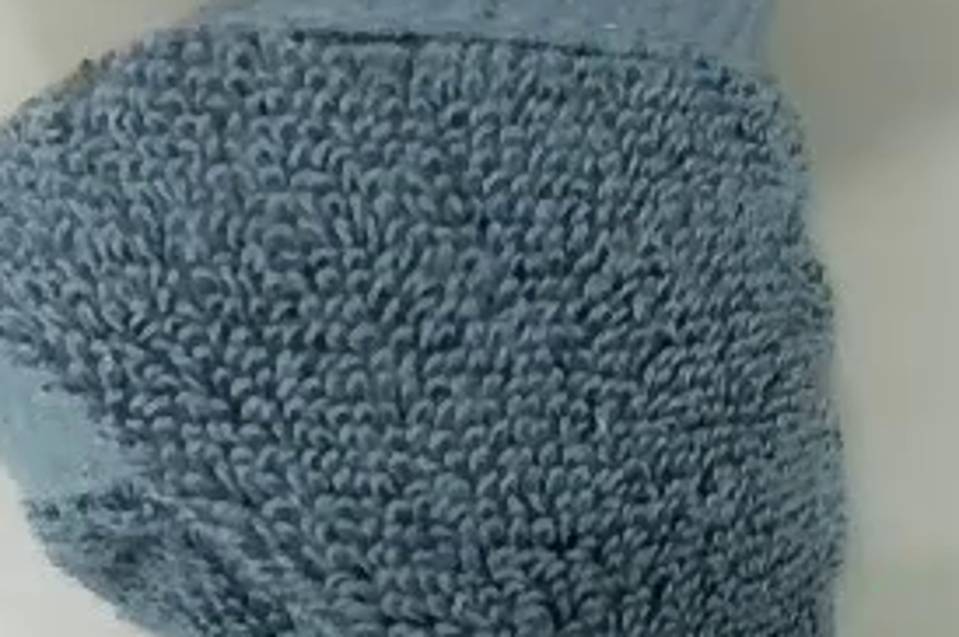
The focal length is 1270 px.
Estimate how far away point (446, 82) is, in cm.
8.8
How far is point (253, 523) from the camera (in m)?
0.086
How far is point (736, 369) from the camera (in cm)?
9.2
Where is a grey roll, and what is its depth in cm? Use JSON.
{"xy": [432, 432], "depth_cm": 8.7}
